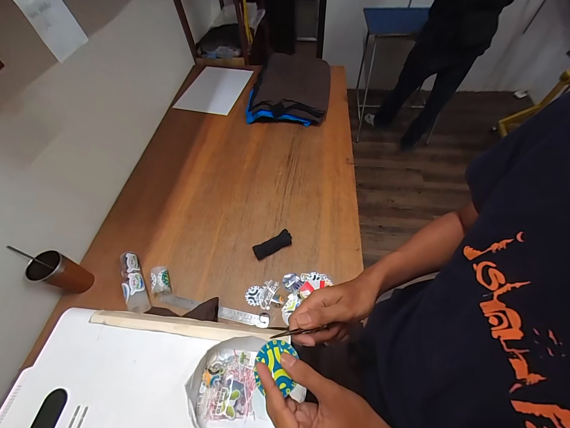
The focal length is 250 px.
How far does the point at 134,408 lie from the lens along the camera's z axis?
47.1cm

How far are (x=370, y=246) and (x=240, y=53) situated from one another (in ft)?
4.750

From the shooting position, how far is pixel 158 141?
3.465ft

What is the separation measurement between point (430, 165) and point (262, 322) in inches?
80.44

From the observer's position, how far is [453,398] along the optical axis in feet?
0.920

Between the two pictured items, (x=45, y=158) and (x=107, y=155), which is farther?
(x=107, y=155)

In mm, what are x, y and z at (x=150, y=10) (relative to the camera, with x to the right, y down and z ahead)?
(-616, -932, 1142)

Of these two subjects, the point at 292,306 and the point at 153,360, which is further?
the point at 292,306

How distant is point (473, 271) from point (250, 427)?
0.431 m

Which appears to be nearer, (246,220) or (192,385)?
(192,385)

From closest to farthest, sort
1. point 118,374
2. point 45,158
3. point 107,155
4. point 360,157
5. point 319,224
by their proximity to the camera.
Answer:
point 118,374
point 45,158
point 107,155
point 319,224
point 360,157

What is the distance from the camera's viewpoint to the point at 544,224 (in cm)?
22.6

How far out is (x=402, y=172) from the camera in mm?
2061

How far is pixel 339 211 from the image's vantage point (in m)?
0.892

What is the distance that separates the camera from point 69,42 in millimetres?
418

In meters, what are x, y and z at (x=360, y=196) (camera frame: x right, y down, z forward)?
(0.578, -0.137, 1.900)

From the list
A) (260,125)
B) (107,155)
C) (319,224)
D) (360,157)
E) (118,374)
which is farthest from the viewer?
(360,157)

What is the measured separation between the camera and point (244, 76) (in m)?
1.418

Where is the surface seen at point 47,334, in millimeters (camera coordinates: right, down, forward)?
(-660, 333, 690)

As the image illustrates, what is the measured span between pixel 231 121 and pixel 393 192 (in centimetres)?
136.9

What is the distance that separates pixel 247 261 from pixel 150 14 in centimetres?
122.8

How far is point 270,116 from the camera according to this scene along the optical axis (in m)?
1.133

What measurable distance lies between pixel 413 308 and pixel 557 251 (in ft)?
0.708
